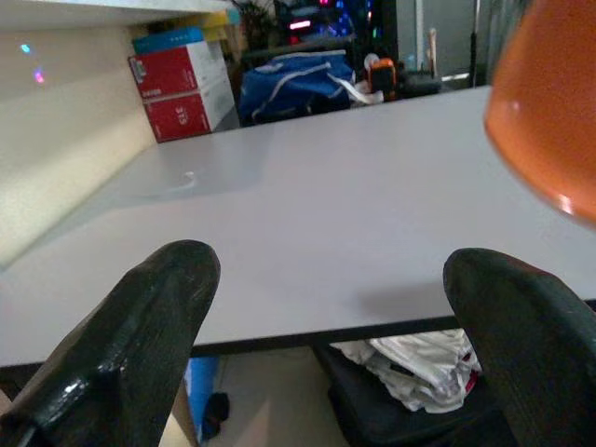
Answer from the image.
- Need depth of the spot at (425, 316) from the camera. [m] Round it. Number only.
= 0.28
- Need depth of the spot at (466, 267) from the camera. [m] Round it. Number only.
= 0.09
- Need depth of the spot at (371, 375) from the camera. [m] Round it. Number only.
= 0.82
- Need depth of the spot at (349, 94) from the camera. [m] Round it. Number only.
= 0.94
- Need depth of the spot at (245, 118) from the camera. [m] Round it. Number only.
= 1.01
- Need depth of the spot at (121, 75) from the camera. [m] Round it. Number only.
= 0.85
